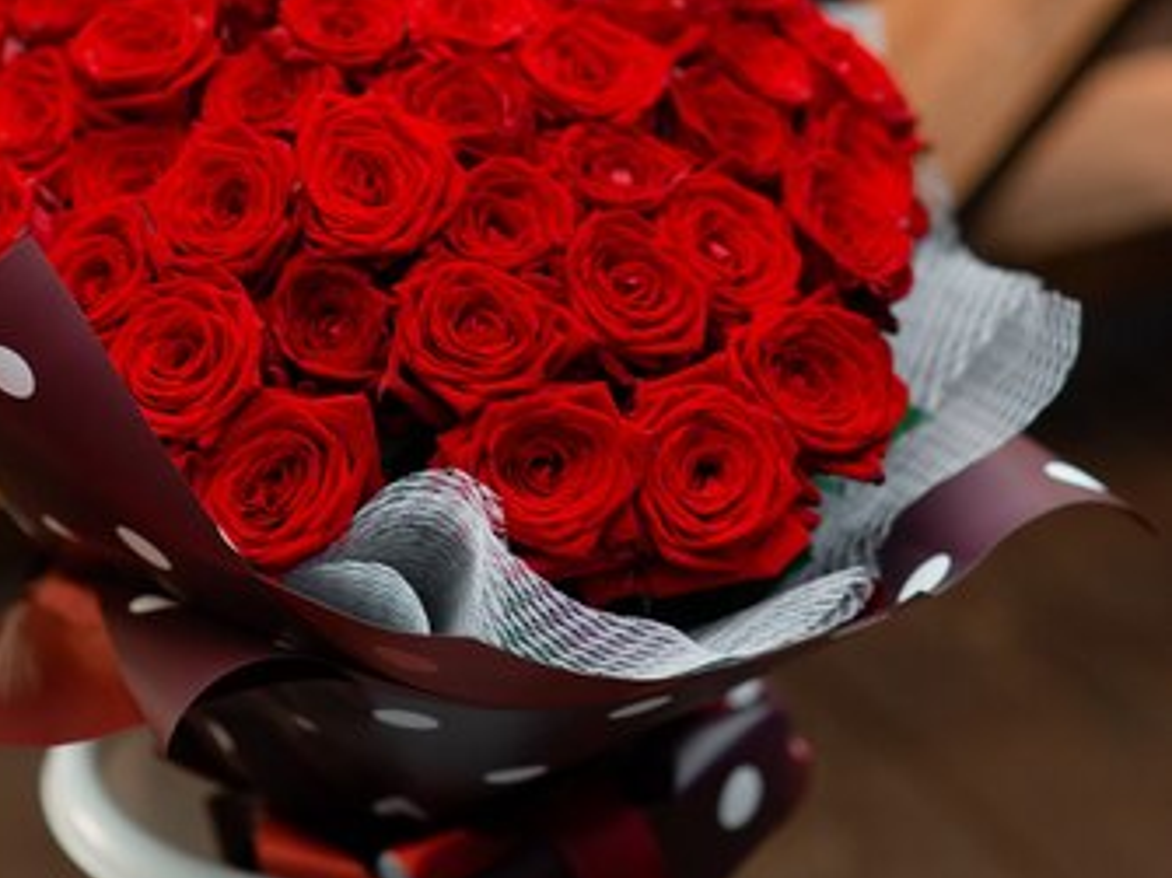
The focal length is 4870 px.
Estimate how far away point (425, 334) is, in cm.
158.0
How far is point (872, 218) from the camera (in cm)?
166.6
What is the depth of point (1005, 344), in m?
1.704
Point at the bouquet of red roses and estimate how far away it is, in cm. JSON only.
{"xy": [435, 204], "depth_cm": 160.4}
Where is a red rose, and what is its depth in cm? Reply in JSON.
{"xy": [718, 484], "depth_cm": 156.6}
